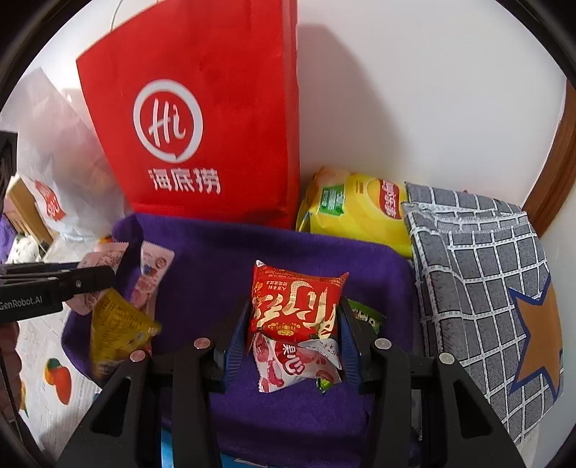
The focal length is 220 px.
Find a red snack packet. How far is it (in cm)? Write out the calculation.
Pixel: (295, 306)
Edges: (252, 298), (335, 310)
Size in the image = √((335 - 252)² + (310 - 298)²) = 84 px
Real size ≈ 4.0 cm
Distance from the camera = focal length · real size / size in the image = 220 · 4.0 / 84 = 10.5 cm
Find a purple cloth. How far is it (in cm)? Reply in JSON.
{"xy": [297, 426], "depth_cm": 13.3}
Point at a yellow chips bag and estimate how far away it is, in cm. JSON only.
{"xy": [342, 203], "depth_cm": 23.7}
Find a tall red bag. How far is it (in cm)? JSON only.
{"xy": [190, 90], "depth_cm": 12.6}
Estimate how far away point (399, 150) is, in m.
0.253
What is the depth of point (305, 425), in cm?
13.3
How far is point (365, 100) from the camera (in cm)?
21.2
